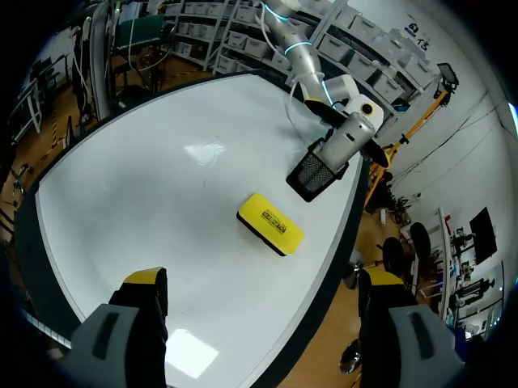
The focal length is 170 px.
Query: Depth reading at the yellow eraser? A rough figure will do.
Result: Approximately 0.27 meters
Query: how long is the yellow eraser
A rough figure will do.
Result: Approximately 0.11 meters
